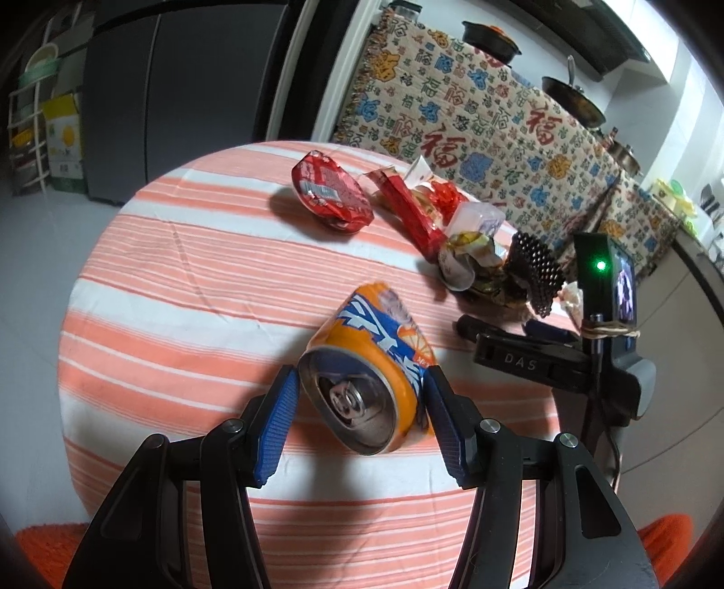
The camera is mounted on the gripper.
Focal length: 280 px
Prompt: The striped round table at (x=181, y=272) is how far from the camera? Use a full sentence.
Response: From the viewpoint of this photo, the striped round table at (x=181, y=272) is 0.163 metres away.

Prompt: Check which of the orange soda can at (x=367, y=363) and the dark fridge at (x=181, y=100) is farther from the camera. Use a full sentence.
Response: Depth comparison of the orange soda can at (x=367, y=363) and the dark fridge at (x=181, y=100): the farther is the dark fridge.

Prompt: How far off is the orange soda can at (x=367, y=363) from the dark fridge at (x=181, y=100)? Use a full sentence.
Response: The distance separating the dark fridge at (x=181, y=100) and the orange soda can at (x=367, y=363) is roughly 0.847 metres.

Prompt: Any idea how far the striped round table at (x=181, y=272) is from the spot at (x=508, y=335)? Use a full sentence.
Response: Going straight from the striped round table at (x=181, y=272) to the spot at (x=508, y=335) covers 0.221 metres.

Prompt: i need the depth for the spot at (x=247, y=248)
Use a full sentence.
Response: In this image, the depth of the spot at (x=247, y=248) is roughly 0.199 metres.

